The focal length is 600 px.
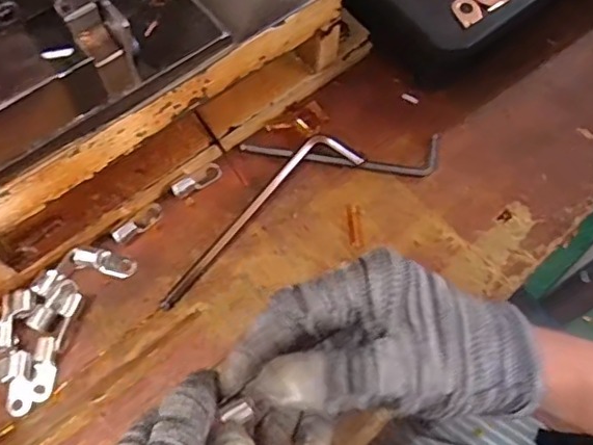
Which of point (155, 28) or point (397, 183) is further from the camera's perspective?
point (397, 183)

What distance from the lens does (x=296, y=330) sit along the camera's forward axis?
0.242 m

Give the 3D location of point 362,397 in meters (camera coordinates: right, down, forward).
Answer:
(0.025, 0.066, 0.226)

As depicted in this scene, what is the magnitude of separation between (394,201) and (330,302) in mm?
136

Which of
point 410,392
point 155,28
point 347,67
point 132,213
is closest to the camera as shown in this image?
point 410,392

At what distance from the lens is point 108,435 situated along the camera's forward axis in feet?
1.003

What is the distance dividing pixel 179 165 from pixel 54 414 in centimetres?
14.9

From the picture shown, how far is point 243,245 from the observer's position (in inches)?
13.73

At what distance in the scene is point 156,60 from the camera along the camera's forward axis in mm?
283

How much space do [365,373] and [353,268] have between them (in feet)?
0.141

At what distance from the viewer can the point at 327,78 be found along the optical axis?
391mm

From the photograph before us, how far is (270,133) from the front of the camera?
14.80 inches

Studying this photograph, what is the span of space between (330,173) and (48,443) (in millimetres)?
212

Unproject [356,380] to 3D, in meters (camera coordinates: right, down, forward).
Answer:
(0.023, 0.059, 0.226)

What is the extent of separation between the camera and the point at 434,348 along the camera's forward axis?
9.07 inches

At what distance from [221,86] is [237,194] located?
67mm

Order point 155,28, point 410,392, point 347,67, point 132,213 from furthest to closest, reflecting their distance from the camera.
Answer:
point 347,67
point 132,213
point 155,28
point 410,392

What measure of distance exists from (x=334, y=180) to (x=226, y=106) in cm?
7.9

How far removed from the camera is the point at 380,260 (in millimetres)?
246

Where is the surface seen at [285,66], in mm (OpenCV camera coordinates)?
(-7, -98, 380)

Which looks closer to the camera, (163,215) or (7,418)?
(7,418)

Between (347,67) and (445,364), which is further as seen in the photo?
(347,67)

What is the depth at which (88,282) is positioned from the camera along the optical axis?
0.338 metres
